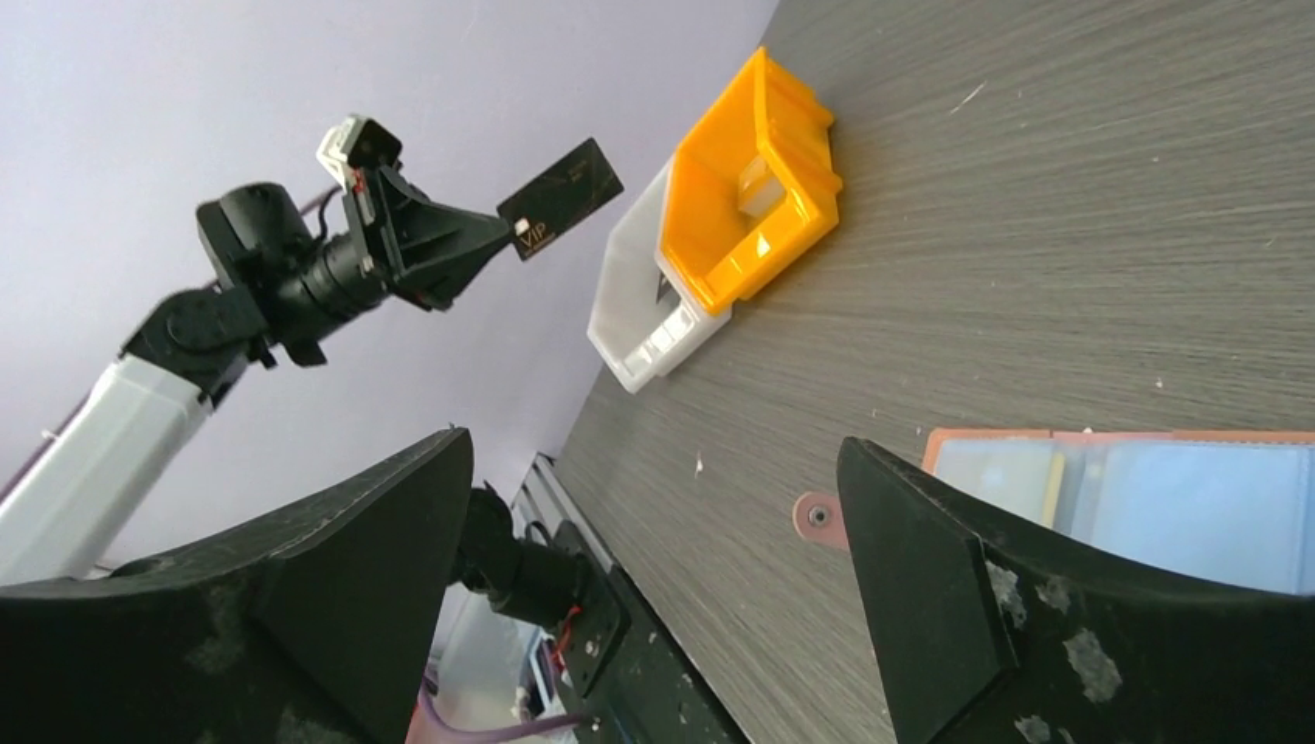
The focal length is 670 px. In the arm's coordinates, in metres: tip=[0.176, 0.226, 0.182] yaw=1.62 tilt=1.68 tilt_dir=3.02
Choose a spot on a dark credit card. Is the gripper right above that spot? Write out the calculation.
Dark credit card: pixel (568, 192)
Going straight down, the gripper lands at: (1108, 663)
Offset right in the picture ≈ -0.100 m
Offset up in the picture ≈ 0.320 m
Picture right, in the arm's axes = (cos(yaw), sin(yaw)) = (cos(1.62), sin(1.62)) = (-0.049, 0.999)
Picture up, in the arm's axes = (-sin(yaw), cos(yaw)) = (-0.999, -0.049)
Move = offset right · picture right + offset up · picture up = -0.100 · (-0.049, 0.999) + 0.320 · (-0.999, -0.049) = (-0.315, -0.116) m
Goal = tip + move = (0.176, 0.226) + (-0.315, -0.116) = (-0.139, 0.110) m
Distance to move = √((-0.315)² + (-0.116)²) = 0.336 m
Lined up (within 0.02 m)? 0.336 ≥ 0.02, so no
